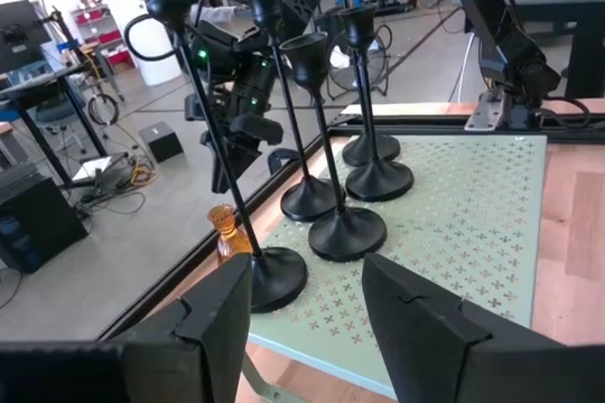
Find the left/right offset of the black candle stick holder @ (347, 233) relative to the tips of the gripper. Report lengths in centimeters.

right: 5.0

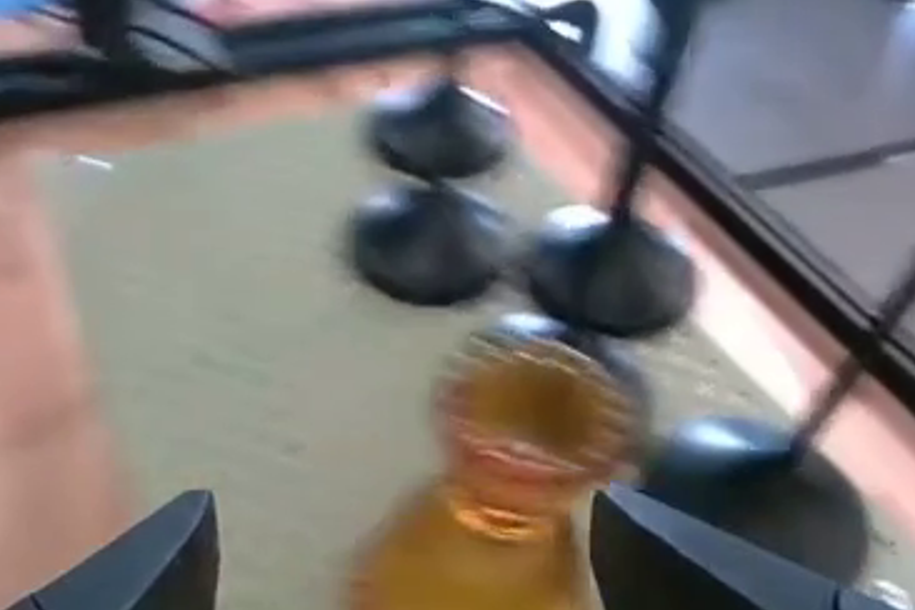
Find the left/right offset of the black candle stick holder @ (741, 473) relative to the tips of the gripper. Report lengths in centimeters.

right: 10.4

